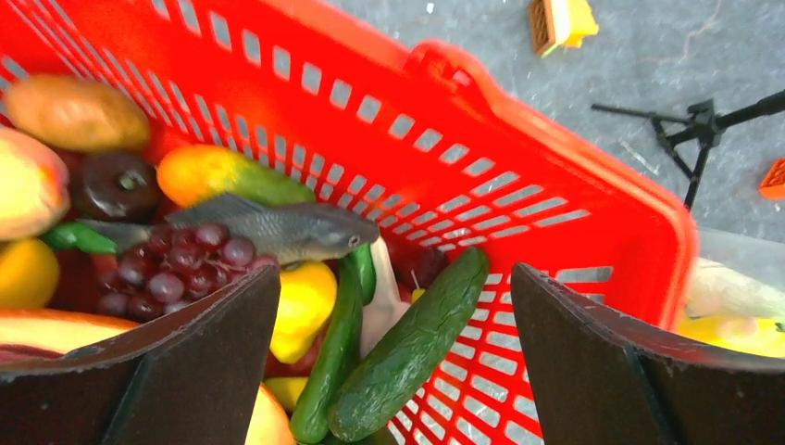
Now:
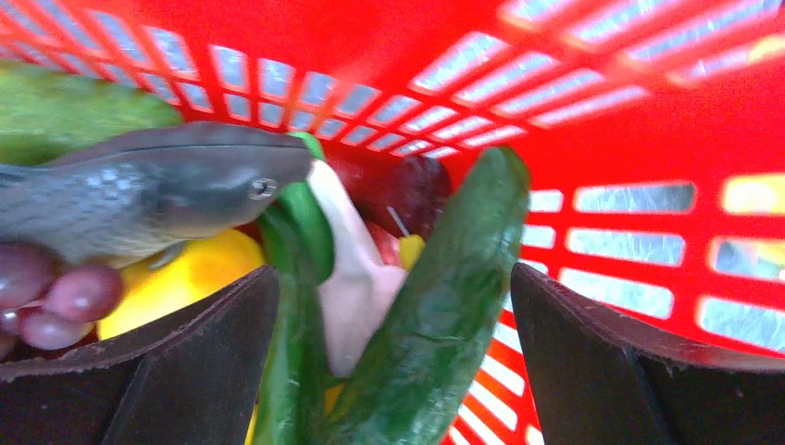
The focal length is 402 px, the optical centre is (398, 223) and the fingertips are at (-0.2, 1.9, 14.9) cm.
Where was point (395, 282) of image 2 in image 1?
[406, 309]
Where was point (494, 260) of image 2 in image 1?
[461, 301]
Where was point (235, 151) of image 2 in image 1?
[345, 220]
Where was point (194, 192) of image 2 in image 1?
[324, 235]
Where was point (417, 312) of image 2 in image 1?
[416, 318]
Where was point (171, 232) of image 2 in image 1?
[306, 252]
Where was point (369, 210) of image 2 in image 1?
[400, 271]
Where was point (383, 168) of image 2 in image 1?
[413, 250]
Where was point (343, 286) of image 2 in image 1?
[376, 311]
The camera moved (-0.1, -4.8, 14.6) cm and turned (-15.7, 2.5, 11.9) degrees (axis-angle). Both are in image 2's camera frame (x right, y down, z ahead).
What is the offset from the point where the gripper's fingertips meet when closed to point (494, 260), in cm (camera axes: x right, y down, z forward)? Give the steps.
In image 1: (461, 301)
Lens distortion: small
Corrected for the turn = (461, 301) rotated by (15.7, -2.5, -11.9) degrees = (446, 178)
Disparity in y = 178 − 260 = -82 px
Pixels from centre = 178 − 223 = -45 px
Depth = (focal length × move down − pixels from centre × move ahead) ÷ disparity = (402 × (-4.8) − (-45) × 14.6) ÷ (-82) = (-1929.6 − (-657)) ÷ (-82) = -1272.6 ÷ (-82) = 15.5 cm
Right of the camera = (x − centre x) × depth ÷ focal length = (494 − 398) × 15.5 ÷ 402 = 3.7 cm
Down from the camera = (y − centre y) × depth ÷ focal length = (260 − 223) × 15.5 ÷ 402 = 1.4 cm
From the fingertips = (right, down, depth) − fingertips = (3.7, 1.4, 15.5) − (-0.2, 1.9, 14.9) = (3.9, -0.5, 0.6) cm
Would the fingertips close on that exact spot? maybe
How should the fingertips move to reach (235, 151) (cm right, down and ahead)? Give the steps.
In image 1: (345, 220)
Lens distortion: small
Corrected for the turn = (345, 220) rotated by (15.7, -2.5, -11.9) degrees = (314, 121)
Disparity in x = 314 − 235 = 79 px
Pixels from centre = 314 − 398 = -84 px
Depth = (focal length × move right − pixels from centre × move ahead) ÷ disparity = (402 × (-0.1) − (-84) × 14.6) ÷ 79 = (-40.2 − (-1226.4)) ÷ 79 = 1186.2 ÷ 79 = 15.0 cm
Right of the camera = (x − centre x) × depth ÷ focal length = (235 − 398) × 15.0 ÷ 402 = -6.1 cm
Down from the camera = (y − centre y) × depth ÷ focal length = (151 − 223) × 15.0 ÷ 402 = -2.7 cm
From the fingertips = (right, down, depth) − fingertips = (-6.1, -2.7, 15.0) − (-0.2, 1.9, 14.9) = (-5.9, -4.6, 0.1) cm
Would the fingertips close on that exact spot? no
